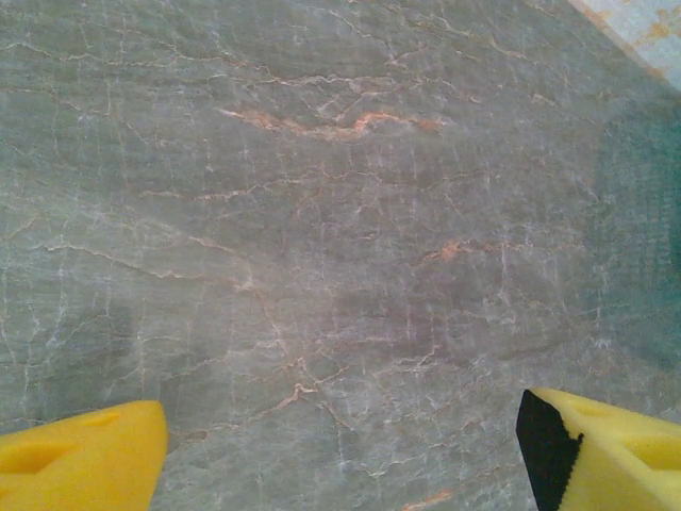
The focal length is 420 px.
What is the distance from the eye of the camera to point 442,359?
29.3 cm

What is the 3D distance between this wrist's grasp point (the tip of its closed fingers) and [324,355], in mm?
158

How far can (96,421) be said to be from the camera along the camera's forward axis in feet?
0.284

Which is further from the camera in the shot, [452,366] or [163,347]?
[452,366]

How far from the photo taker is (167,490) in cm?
19.9

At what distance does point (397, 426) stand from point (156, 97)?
0.793 feet

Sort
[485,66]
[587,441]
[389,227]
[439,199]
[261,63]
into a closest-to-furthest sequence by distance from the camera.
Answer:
[587,441] < [261,63] < [389,227] < [439,199] < [485,66]

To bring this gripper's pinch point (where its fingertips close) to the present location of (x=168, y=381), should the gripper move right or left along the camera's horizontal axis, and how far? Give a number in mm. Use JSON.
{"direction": "left", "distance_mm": 84}

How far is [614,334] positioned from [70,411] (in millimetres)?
448

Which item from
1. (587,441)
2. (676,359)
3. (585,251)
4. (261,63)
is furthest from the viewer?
(676,359)

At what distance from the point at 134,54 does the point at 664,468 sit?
267 millimetres

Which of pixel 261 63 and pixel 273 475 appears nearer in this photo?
pixel 273 475

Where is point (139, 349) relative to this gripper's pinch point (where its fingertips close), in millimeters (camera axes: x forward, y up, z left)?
(110, -11, 97)

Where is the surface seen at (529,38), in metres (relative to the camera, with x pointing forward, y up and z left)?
(0.414, 0.217, -0.194)

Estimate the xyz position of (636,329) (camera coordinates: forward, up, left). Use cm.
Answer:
(42.6, -7.5, -31.0)

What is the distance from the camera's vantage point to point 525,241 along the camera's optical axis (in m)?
0.360

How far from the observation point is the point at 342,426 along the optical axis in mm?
248

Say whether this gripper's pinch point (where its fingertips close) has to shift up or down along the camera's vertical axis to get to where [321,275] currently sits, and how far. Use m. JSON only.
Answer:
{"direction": "up", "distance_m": 0.023}

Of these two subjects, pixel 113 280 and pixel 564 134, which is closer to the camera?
pixel 113 280

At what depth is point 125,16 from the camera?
22.4 cm

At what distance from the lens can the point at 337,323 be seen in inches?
10.16

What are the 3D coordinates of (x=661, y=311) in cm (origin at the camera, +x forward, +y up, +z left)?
(45.7, -6.0, -36.0)

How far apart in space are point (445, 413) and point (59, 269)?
0.810ft

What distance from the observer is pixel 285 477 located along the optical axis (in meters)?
0.228

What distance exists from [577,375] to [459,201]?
0.192m

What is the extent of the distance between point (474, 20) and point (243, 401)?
0.370 meters

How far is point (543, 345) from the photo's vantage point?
0.350 meters
